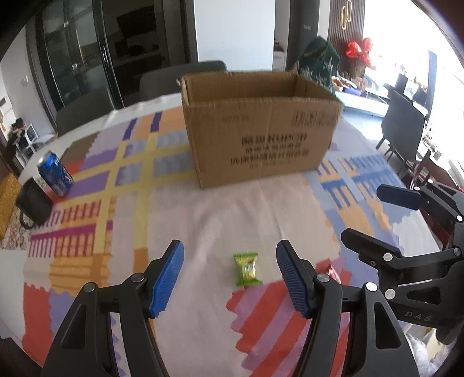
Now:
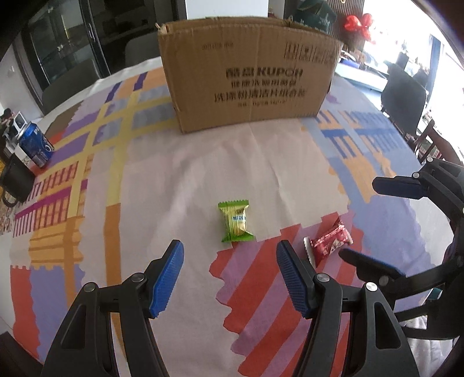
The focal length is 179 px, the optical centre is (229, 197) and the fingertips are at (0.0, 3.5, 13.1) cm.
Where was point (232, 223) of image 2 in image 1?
[245, 271]
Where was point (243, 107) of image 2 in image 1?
[254, 167]
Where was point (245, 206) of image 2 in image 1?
[255, 257]
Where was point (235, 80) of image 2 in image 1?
[249, 147]
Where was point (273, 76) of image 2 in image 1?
[281, 141]
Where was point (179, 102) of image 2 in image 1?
[200, 164]
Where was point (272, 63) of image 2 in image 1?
[281, 131]
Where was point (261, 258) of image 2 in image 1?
[266, 297]
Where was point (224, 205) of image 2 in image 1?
[238, 256]
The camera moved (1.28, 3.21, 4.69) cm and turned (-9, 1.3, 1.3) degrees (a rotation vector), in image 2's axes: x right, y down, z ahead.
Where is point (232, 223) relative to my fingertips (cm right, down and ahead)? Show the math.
In image 1: (245, 271)
Lens distortion: too large to triangulate
Depth by eye: about 16.4 cm
Right of the camera = (x - centre x) * depth / focal length = (232 - 229) * 16.4 / 179 = 0.3 cm
Down from the camera = (y - centre y) * depth / focal length = (223 - 197) * 16.4 / 179 = 2.4 cm
Offset = (right, down, depth) - fingertips = (0.3, 2.4, 16.4) - (0.0, 3.5, 13.1) = (0.3, -1.1, 3.3) cm
Between the fingers? no
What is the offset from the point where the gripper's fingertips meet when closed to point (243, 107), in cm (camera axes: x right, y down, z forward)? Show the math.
In image 1: (254, 167)
Lens distortion: too large to triangulate
Depth by eye: about 21.9 cm
Right of the camera: about 1.8 cm
Down from the camera: about -12.2 cm
Offset = (right, down, depth) - fingertips = (1.8, -12.2, 21.9) - (0.0, 3.5, 13.1) = (1.8, -15.7, 8.8) cm
Between the fingers? no
